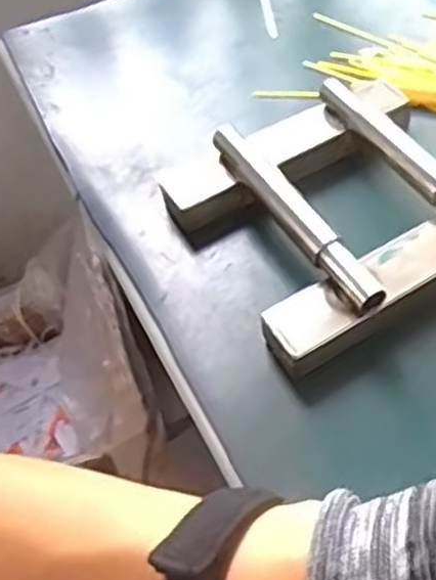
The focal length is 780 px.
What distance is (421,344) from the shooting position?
47.1 cm

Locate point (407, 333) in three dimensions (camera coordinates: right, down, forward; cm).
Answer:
(11.7, 2.7, 47.6)

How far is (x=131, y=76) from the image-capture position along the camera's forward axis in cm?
65.2

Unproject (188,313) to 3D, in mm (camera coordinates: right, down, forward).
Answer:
(-17, 13, 504)

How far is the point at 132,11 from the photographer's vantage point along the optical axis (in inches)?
27.92

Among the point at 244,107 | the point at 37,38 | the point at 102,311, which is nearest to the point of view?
the point at 244,107

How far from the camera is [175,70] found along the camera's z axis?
65.5 centimetres

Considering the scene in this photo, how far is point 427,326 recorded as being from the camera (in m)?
0.478

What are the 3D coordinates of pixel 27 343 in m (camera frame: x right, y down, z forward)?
(-0.253, 0.068, 1.127)

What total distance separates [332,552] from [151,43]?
0.524 metres

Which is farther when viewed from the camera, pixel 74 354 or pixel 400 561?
pixel 74 354

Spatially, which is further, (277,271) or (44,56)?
(44,56)

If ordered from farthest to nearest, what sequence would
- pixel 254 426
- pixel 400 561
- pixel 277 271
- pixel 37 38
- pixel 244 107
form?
1. pixel 37 38
2. pixel 244 107
3. pixel 277 271
4. pixel 254 426
5. pixel 400 561

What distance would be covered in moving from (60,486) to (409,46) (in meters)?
0.475

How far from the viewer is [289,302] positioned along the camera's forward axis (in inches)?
18.39

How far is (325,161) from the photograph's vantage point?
1.834 feet

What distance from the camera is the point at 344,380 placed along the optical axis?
462mm

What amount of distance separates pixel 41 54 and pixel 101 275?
0.990 feet

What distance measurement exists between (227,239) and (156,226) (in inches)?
1.98

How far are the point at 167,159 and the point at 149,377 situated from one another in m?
0.298

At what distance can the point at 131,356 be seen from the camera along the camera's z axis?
836 millimetres

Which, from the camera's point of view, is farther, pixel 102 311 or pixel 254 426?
pixel 102 311

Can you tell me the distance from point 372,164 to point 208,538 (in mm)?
362
